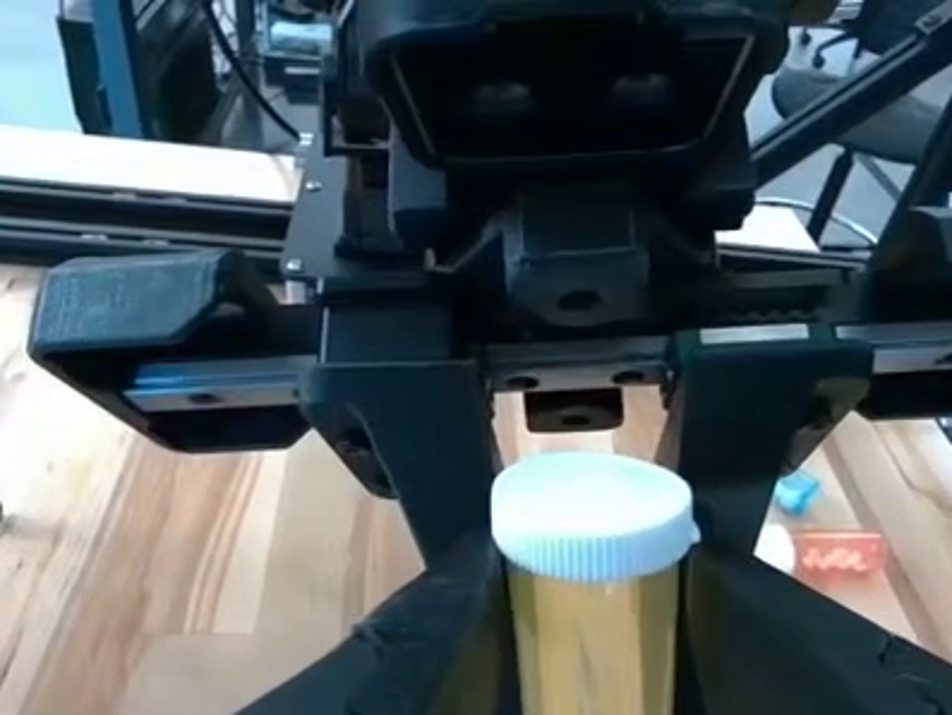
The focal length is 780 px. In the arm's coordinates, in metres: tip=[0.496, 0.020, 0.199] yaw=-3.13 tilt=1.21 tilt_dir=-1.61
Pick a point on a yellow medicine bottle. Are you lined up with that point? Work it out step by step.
Yellow medicine bottle: pixel (593, 529)
Spot straight below the gripper: (609, 573)
Gap right in the image ≈ -0.005 m
Gap up in the image ≈ -0.005 m (measured in the arm's xy plane; from this camera angle, the point appears above the landing spot)
Image right, in the arm's axes = (cos(yaw), sin(yaw)) = (cos(-3.13), sin(-3.13)) = (-1.000, -0.012)
Image up, in the arm's axes = (-sin(yaw), cos(yaw)) = (0.012, -1.000)
Move = gap right × image right + gap up × image up = -0.005 × (-1.000, -0.012) + (-0.005) × (0.012, -1.000) = (0.005, 0.005) m
New position = tip + move = (0.496, 0.020) + (0.005, 0.005) = (0.501, 0.025) m
Distance to move = √(0.005² + 0.005²) = 0.007 m
Lined up (within 0.02 m)? 0.007 < 0.02, so yes
